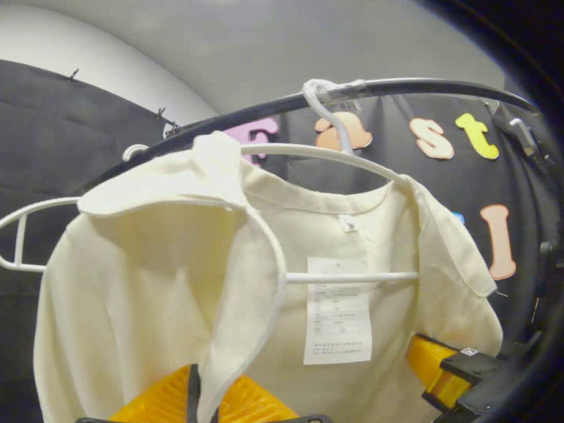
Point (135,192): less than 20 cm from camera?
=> yes
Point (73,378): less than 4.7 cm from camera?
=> no
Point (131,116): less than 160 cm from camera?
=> yes
